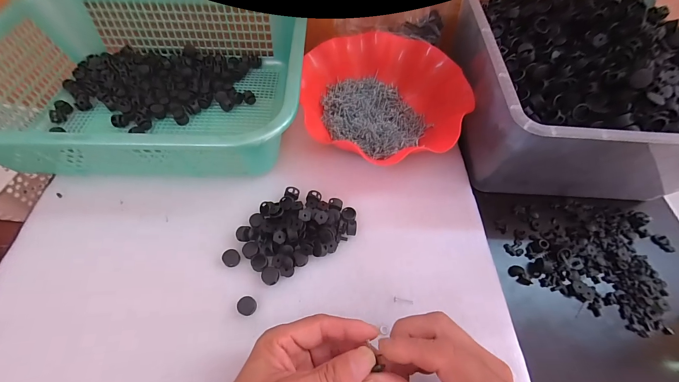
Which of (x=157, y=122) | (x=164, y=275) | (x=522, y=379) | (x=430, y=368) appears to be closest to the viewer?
(x=430, y=368)

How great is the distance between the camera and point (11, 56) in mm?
368

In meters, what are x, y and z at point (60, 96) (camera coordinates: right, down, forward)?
(-0.400, -0.136, 0.411)

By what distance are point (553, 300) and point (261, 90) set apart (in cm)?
46.7

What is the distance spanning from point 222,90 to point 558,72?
16.42 inches

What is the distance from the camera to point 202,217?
1.103 ft

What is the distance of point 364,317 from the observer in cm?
28.3

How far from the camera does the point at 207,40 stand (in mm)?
457

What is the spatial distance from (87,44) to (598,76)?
2.237 ft

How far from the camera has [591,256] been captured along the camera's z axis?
0.328 metres

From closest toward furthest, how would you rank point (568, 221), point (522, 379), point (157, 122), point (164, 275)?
1. point (522, 379)
2. point (164, 275)
3. point (568, 221)
4. point (157, 122)

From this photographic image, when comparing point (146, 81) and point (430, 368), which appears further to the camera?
point (146, 81)

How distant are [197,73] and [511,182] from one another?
46.7 centimetres

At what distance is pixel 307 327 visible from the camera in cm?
21.6

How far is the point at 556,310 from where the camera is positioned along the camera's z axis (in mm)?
306

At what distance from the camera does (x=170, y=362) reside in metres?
0.263

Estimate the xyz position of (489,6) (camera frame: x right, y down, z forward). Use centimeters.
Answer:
(20.4, -25.1, 39.0)

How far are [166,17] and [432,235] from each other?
0.499m

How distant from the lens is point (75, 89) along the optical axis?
0.415 metres

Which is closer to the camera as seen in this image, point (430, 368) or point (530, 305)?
point (430, 368)

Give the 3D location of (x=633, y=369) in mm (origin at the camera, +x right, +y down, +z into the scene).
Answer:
(290, 176, 283)

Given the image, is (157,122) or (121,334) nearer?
(121,334)

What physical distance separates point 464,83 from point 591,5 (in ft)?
0.478
